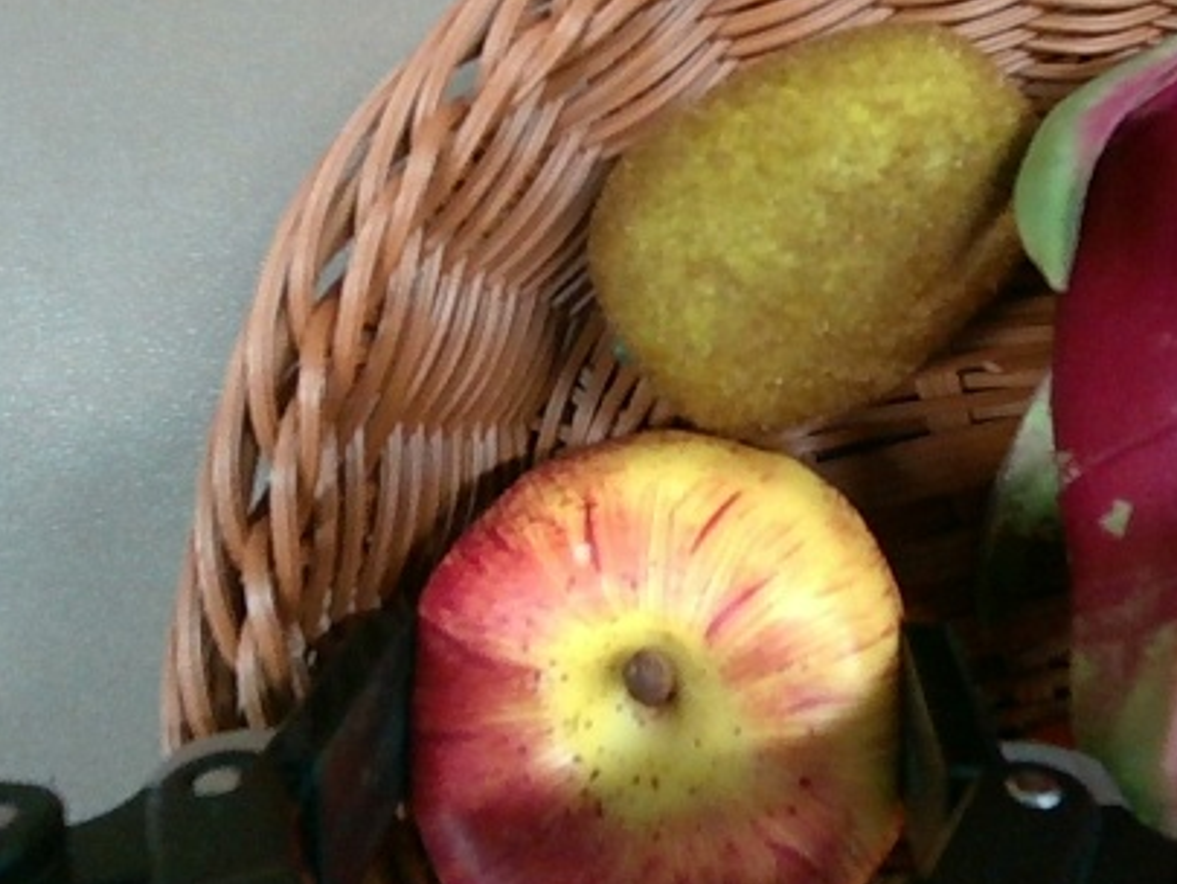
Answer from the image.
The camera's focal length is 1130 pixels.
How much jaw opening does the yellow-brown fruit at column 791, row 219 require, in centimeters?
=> 6.5 centimeters.
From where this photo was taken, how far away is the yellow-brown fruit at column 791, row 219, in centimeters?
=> 14.5 centimeters.
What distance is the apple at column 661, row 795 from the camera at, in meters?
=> 0.134 meters.
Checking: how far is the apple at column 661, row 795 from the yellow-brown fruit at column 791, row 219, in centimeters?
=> 7.2 centimeters.
